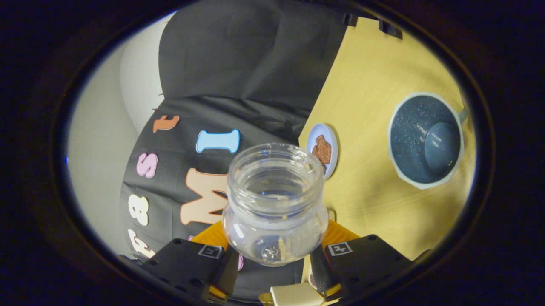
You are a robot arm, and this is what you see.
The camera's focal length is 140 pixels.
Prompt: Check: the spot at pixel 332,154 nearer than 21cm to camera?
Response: no

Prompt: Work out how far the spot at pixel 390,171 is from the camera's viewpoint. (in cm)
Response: approximately 17.9cm

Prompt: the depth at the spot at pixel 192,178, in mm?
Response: approximately 668mm

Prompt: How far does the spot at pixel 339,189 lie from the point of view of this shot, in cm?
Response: approximately 33.5cm

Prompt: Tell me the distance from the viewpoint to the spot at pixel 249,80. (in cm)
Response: approximately 73.6cm

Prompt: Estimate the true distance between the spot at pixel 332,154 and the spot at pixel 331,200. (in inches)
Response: approximately 6.2in

